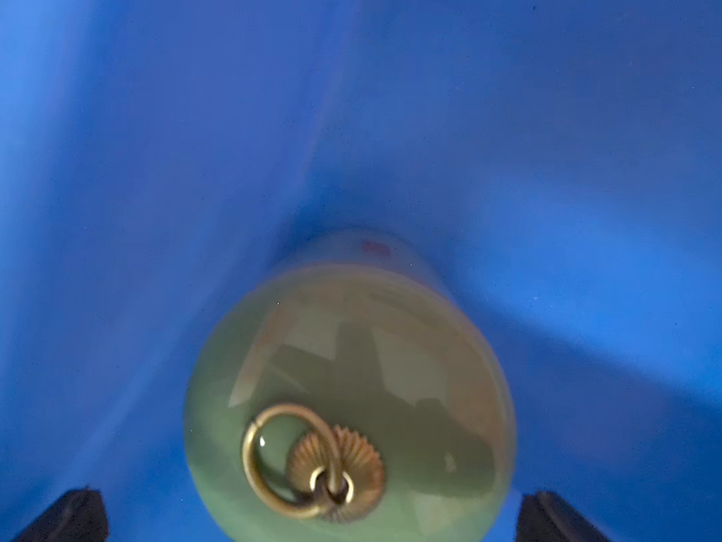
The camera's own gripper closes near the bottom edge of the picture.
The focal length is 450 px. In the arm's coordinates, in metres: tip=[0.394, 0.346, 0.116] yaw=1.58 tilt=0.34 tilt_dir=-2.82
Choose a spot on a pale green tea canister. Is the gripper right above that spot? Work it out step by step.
Pale green tea canister: at (348, 375)
Where the gripper would land: (323, 510)
Gap right in the picture ≈ 0.004 m
Gap up in the picture ≈ 0.028 m
Picture right, in the arm's axes = (cos(yaw), sin(yaw)) = (cos(1.58), sin(1.58)) = (-0.009, 1.000)
Picture up, in the arm's axes = (-sin(yaw), cos(yaw)) = (-1.000, -0.009)
Move = gap right · picture right + gap up · picture up = 0.004 · (-0.009, 1.000) + 0.028 · (-1.000, -0.009) = (-0.028, 0.004) m
Goal = tip + move = (0.394, 0.346) + (-0.028, 0.004) = (0.366, 0.350) m
Length of the move = √((-0.028)² + 0.004²) = 0.028 m
Lined up (within 0.02 m)? 0.028 ≥ 0.02, so no
